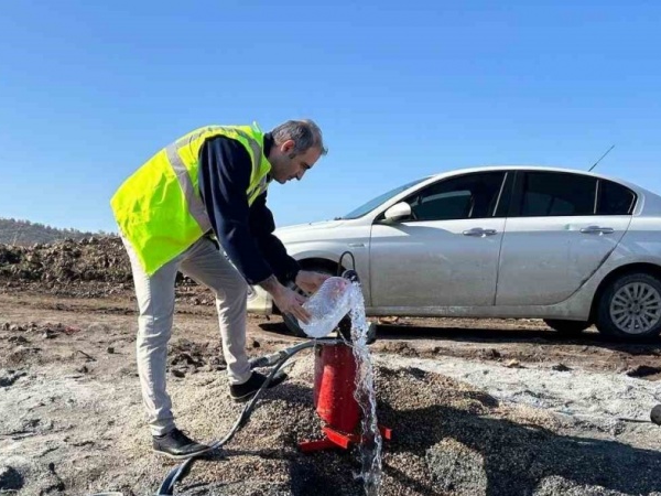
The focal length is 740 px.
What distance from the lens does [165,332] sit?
3.51m

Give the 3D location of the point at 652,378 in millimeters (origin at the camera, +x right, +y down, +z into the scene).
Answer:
(2578, 1050, 6145)

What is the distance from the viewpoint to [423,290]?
285 inches

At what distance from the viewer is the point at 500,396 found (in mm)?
5029

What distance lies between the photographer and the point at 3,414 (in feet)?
14.2

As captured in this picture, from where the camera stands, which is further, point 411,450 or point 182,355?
point 182,355

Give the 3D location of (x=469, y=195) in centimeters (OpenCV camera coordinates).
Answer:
(138, -52, 747)

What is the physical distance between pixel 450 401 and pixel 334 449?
2.81ft

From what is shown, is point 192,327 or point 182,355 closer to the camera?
point 182,355

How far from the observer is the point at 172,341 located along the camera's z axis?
6.76 meters

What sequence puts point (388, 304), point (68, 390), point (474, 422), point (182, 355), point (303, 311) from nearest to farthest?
point (303, 311)
point (474, 422)
point (68, 390)
point (182, 355)
point (388, 304)

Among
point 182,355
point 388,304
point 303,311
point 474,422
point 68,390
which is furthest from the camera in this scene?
point 388,304

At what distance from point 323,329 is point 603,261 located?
182 inches

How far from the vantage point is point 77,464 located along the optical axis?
348 centimetres

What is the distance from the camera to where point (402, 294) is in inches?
286

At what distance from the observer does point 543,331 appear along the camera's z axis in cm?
847

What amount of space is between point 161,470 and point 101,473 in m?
0.29

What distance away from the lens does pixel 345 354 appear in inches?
139

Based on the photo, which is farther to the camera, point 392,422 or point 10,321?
point 10,321

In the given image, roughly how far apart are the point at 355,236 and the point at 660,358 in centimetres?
294

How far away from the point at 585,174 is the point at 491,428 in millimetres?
4367

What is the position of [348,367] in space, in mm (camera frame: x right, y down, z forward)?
(84, 572, 3539)

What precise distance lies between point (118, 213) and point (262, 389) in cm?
119
